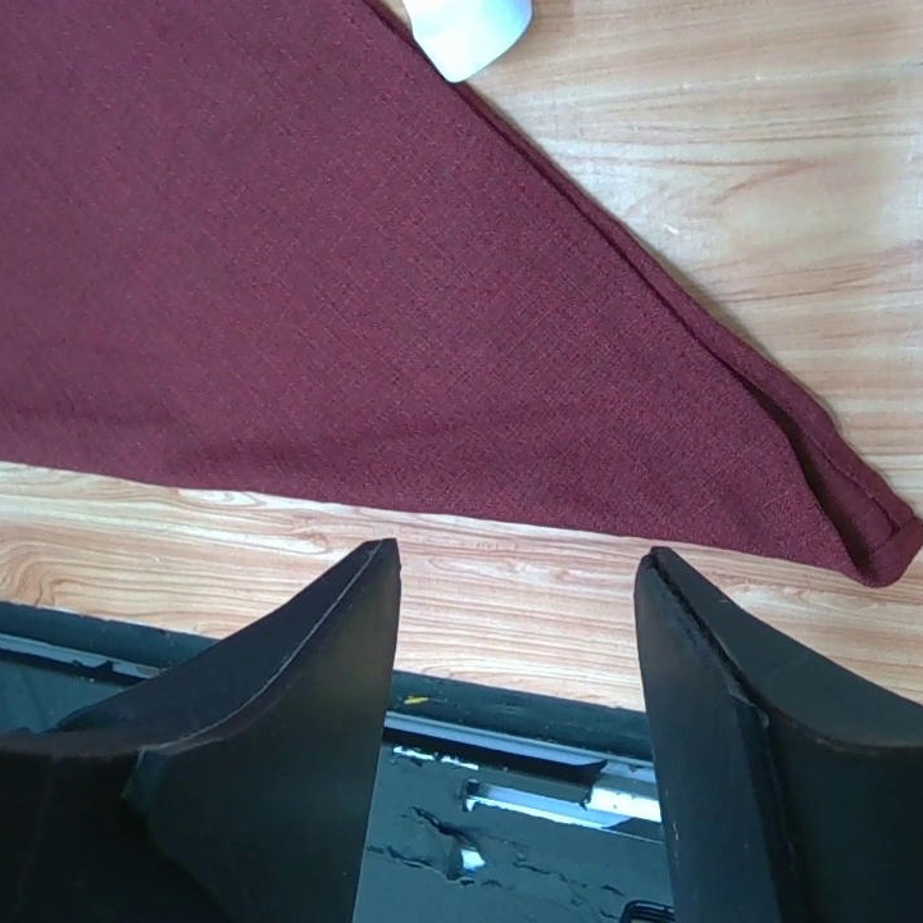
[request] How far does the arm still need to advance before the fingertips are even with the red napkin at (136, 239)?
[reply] about 180mm
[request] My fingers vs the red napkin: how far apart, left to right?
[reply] 144mm to the left
